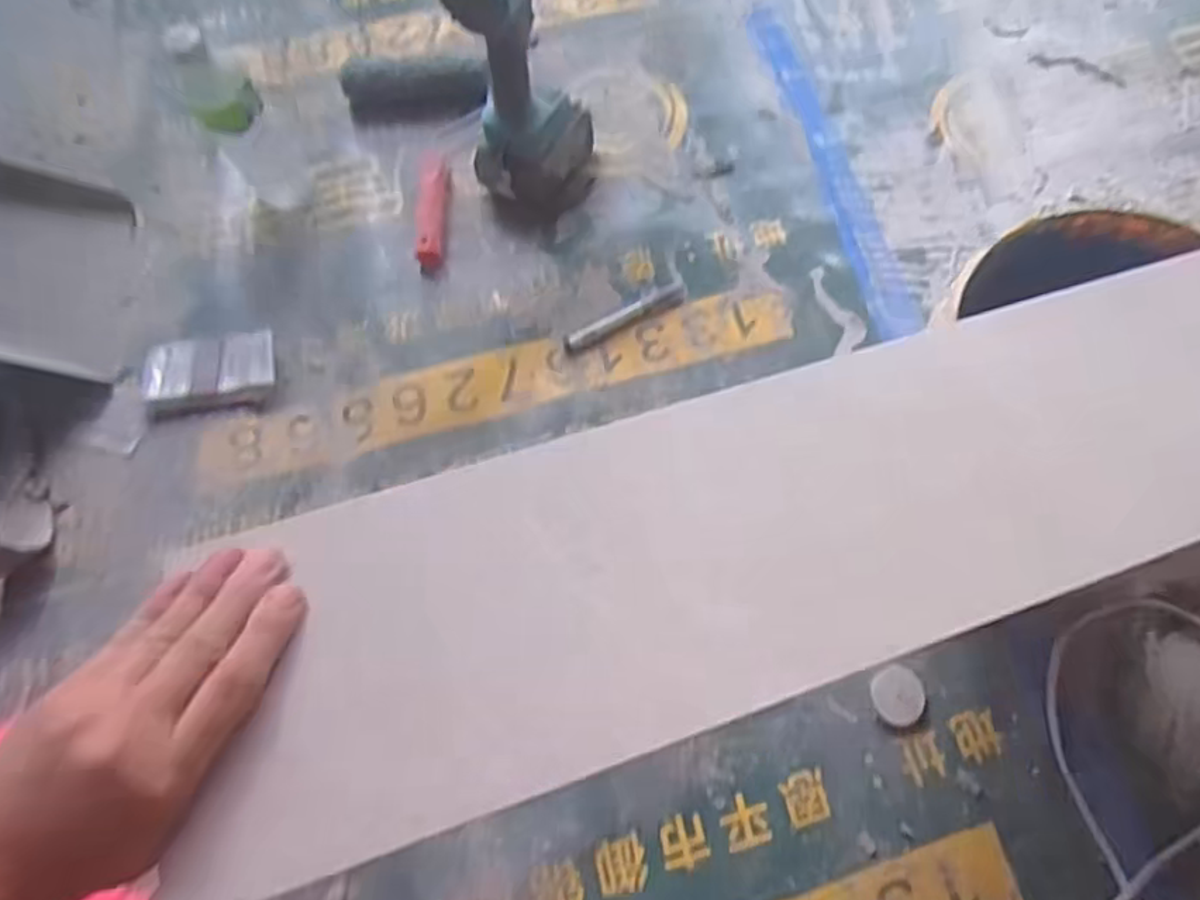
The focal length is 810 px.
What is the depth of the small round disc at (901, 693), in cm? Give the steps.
Edge pixels: (898, 663), (898, 731)
Actual size ≈ 5.3 cm
Apparent size = 731 − 663 = 68 px
Depth = focal length × actual size ÷ apparent size = 810 × 5.3 ÷ 68 = 63.1 cm
